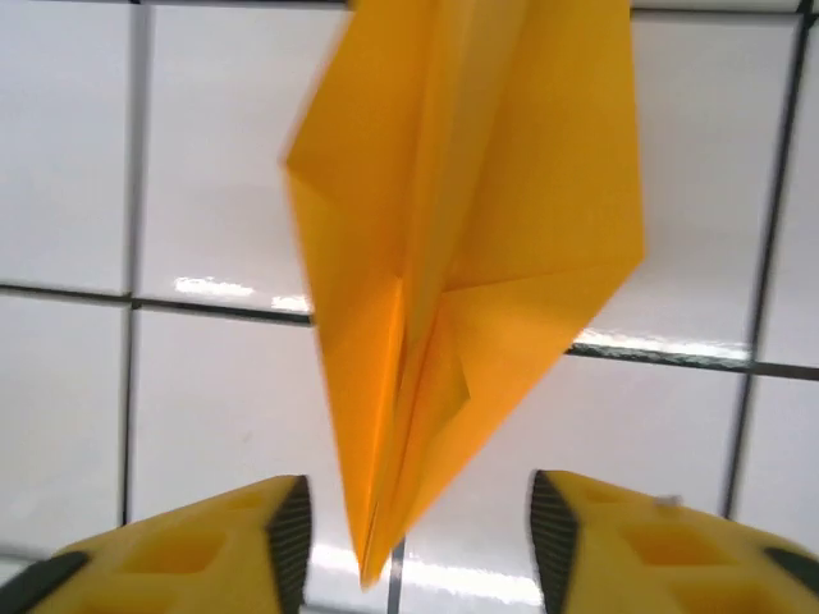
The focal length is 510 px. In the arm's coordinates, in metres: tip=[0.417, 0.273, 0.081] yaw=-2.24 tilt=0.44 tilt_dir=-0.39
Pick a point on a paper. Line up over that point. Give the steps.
Paper: pixel (516, 201)
Where the gripper would land: (446, 410)
Offset right in the picture ≈ 0.021 m
Offset up in the picture ≈ 0.062 m
Picture right, in the arm's axes = (cos(yaw), sin(yaw)) = (cos(-2.24), sin(-2.24)) = (-0.620, -0.784)
Picture up, in the arm's axes = (-sin(yaw), cos(yaw)) = (0.784, -0.620)
Move = offset right * picture right + offset up * picture up = 0.021 * (-0.620, -0.784) + 0.062 * (0.784, -0.620) = (0.036, -0.055) m
New position = tip + move = (0.417, 0.273) + (0.036, -0.055) = (0.453, 0.218) m
Length of the move = sqrt(0.036^2 + (-0.055)^2) = 0.066 m
Lined up already (within 0.02 m)? 0.066 >= 0.02, so no
